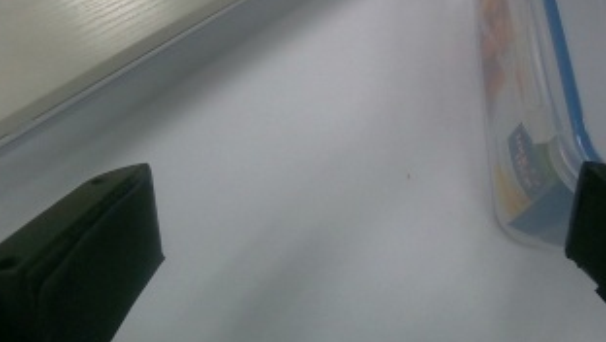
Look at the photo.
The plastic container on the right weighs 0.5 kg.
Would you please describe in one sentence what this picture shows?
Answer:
The picture shows a pale, plain surface with a clear plastic container on the right, part of a light wood-grain panel at the top left, and dark gripper fingers at the left and right edges.
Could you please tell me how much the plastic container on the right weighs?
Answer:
The plastic container weighs 0.5 kg.
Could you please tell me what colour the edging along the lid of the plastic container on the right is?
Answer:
The edging along the container's lid is blue.
I want to know how far the box near <589, 63> is from the camera.
Answer:
0.140 m, roughly.
what's the gap in depth from point <540, 249> to point <449, 96>
Answer:
The gap is 0.034 m.
I need the depth offset of point <55, 4> relative to point <591, 10>, please.
Answer:
Around 0.057 m, I think.
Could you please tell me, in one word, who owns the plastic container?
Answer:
Unknown
